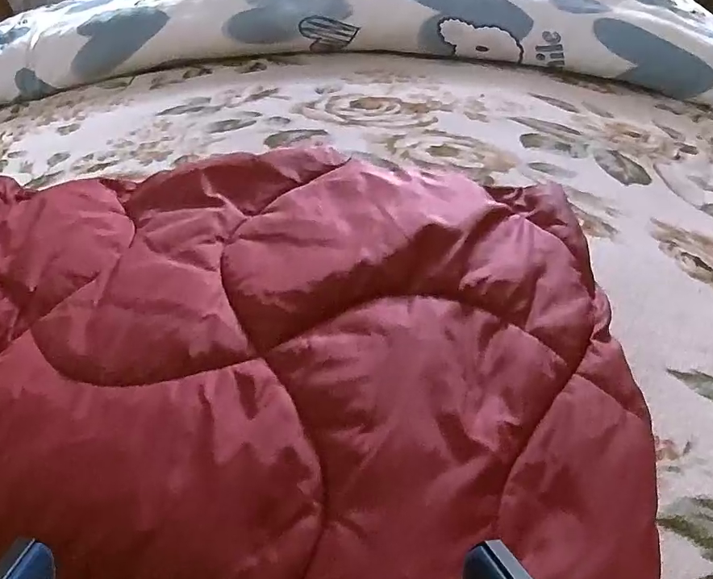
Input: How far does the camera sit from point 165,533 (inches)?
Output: Roughly 5.4 inches.
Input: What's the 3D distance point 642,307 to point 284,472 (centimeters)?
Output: Around 33.9 centimeters, point to point.
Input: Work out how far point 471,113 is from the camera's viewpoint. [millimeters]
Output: The camera is 635 millimeters from point 471,113.
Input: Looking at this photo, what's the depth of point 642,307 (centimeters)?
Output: Estimated at 36.4 centimeters.
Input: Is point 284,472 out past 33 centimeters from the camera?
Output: no
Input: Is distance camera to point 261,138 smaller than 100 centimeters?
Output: yes
